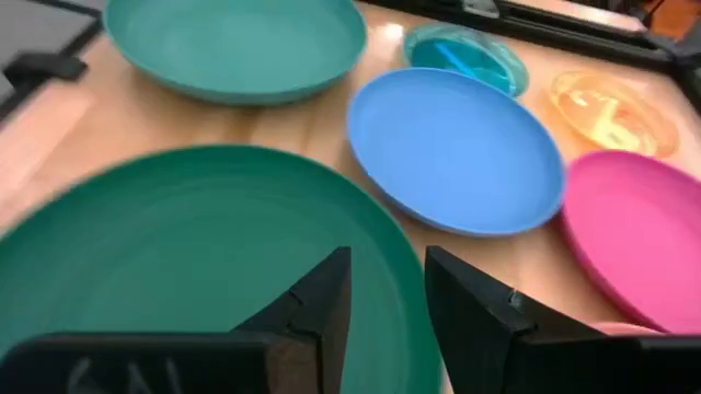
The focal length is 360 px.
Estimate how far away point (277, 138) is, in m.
0.308
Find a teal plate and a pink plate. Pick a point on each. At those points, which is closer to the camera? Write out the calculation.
Teal plate: pixel (239, 50), depth ≈ 36.4 cm
Pink plate: pixel (631, 211), depth ≈ 32.3 cm
Comparison: 32.3 < 36.4
Answer: pink plate
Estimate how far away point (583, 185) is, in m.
0.322
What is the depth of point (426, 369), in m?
0.201
